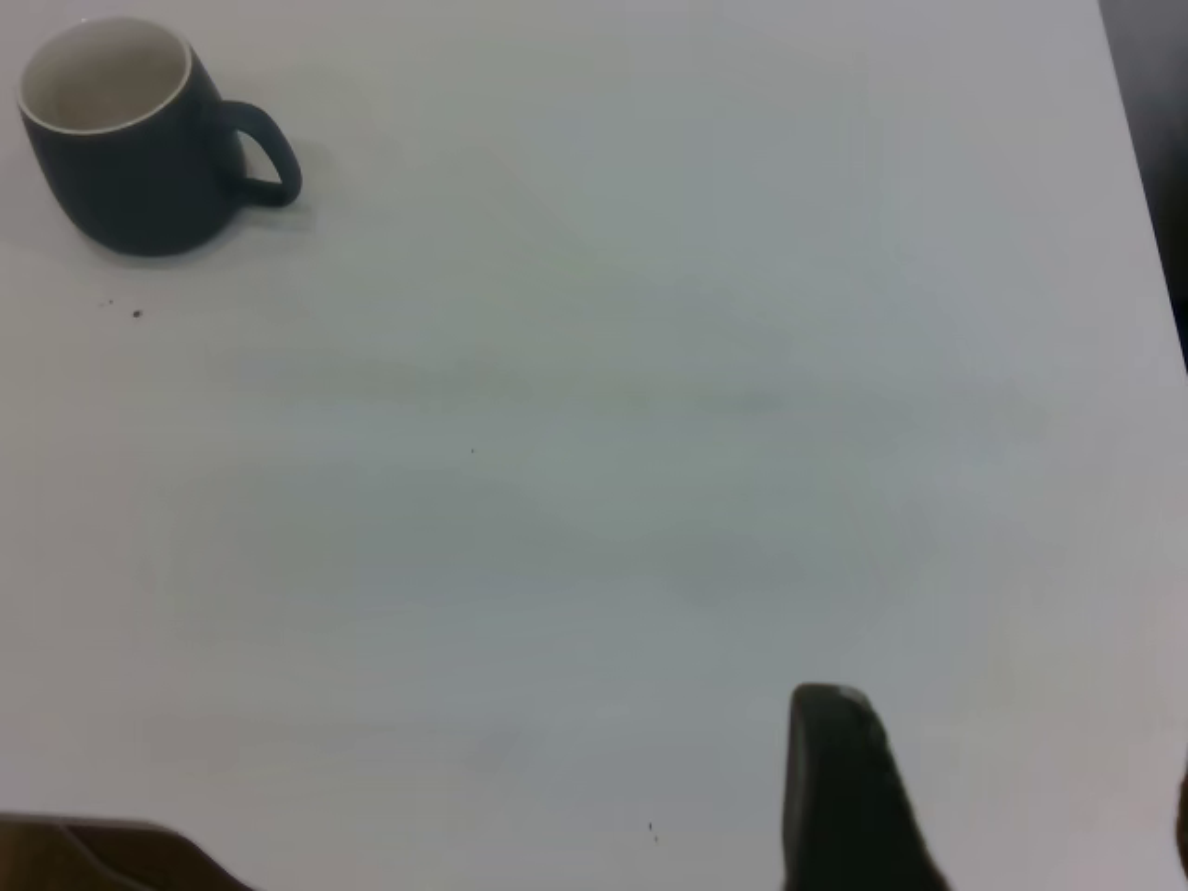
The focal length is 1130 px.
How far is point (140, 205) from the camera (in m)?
0.545
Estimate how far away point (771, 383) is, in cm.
55.0
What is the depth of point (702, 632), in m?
0.492
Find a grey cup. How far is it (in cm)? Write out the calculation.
Location: (130, 177)
Endpoints: (45, 179), (221, 96)
Size in the image = √((221 − 45)² + (179 − 96)²) = 195 px
Real size ≈ 9.5 cm
Depth = focal length × real size ÷ size in the image = 1130 × 9.5 ÷ 195 = 55.1 cm
